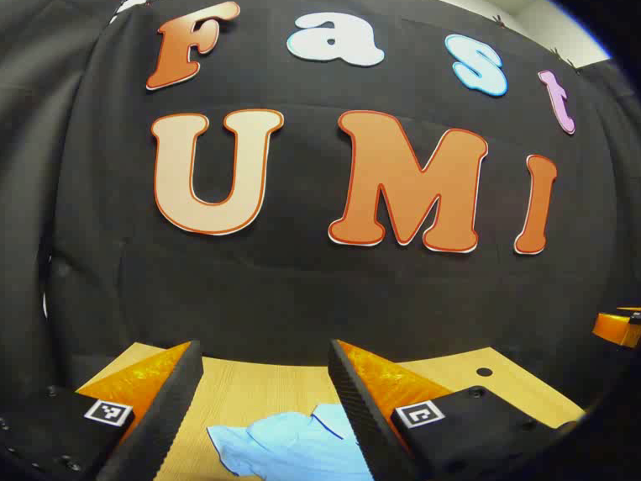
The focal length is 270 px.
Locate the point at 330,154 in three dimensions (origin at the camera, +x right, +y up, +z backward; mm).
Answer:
(26, 197, -522)

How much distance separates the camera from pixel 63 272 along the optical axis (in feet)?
1.40

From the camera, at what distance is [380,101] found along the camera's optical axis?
1.643 ft

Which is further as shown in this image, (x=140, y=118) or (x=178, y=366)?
(x=140, y=118)

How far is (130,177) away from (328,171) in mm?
480

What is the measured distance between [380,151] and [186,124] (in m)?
0.44

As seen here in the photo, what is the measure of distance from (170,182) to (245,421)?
2.013ft

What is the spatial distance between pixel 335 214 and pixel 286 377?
1.449ft

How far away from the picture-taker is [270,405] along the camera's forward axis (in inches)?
17.89

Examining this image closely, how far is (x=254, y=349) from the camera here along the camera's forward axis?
599 millimetres

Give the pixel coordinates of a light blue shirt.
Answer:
(309, 463)

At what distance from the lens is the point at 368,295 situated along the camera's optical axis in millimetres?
581

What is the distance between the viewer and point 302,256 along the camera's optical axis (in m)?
0.56

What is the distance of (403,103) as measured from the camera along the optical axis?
50.0 centimetres

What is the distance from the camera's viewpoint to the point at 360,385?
0.10 m

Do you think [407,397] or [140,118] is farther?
[140,118]

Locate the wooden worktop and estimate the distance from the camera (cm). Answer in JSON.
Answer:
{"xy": [250, 393], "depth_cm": 49.1}

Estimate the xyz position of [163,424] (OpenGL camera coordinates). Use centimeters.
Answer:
(-5.5, -8.3, -6.7)
